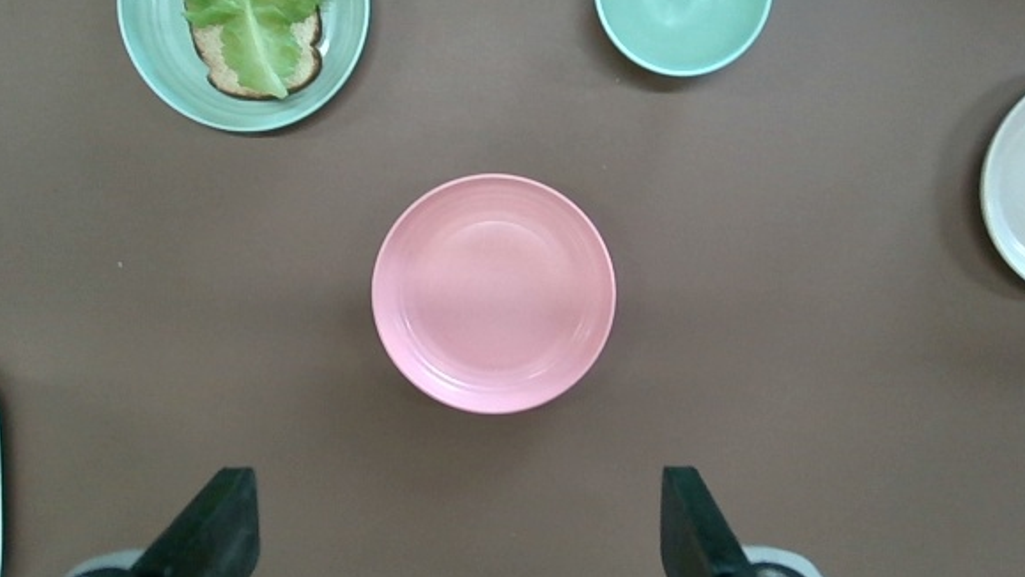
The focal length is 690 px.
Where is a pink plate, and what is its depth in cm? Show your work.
Location: (493, 273)
Edge pixels: (372, 294), (615, 294)
Size in the image = 615 - 372 = 243 px
Actual size: about 19.8 cm
Depth = focal length * actual size / size in the image = 690 * 19.8 / 243 = 56.2 cm
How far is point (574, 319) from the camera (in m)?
0.578
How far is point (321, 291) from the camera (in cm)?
58.6
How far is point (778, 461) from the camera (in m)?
0.598
